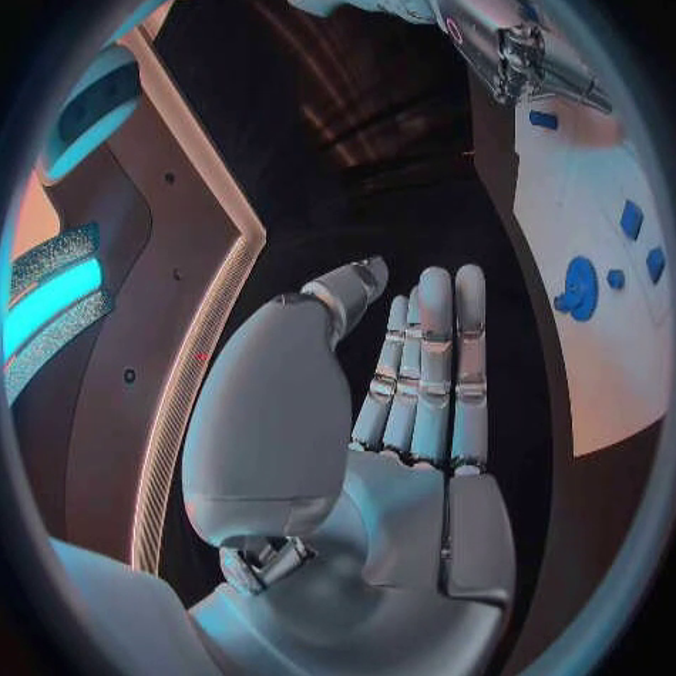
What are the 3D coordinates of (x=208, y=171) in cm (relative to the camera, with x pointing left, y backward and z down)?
(110.8, -117.9, -113.1)

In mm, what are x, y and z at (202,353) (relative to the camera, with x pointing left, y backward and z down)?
(1149, -1393, 107)

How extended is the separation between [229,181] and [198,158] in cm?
34.4

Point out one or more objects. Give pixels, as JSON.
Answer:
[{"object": "board", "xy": [601, 167]}]

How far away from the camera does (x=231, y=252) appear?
1.54m

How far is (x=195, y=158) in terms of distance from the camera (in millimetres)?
1052

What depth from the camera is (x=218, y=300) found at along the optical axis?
4.838 feet

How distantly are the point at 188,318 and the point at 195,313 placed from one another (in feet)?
0.23

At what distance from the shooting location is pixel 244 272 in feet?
5.34

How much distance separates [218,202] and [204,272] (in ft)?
1.69

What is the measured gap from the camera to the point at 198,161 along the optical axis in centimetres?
108.0

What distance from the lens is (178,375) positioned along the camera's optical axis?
123.5 centimetres

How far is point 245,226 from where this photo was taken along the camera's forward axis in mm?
1609

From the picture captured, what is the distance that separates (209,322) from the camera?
1429 mm
